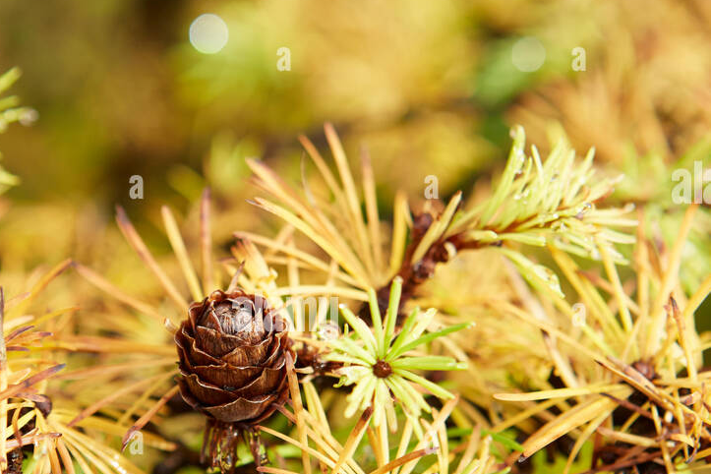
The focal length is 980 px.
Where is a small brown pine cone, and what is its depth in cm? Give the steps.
Location: (234, 359)
Endpoints: (223, 291), (242, 427)
Apparent span = sqrt((242 - 223)^2 + (427 - 291)^2) = 137 px
Physical span ≈ 2.5 cm
Depth = focal length * physical span / apparent span = 980 * 2.5 / 137 = 17.9 cm
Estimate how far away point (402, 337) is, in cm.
17.9
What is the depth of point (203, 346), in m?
0.18
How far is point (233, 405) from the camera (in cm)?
18.3
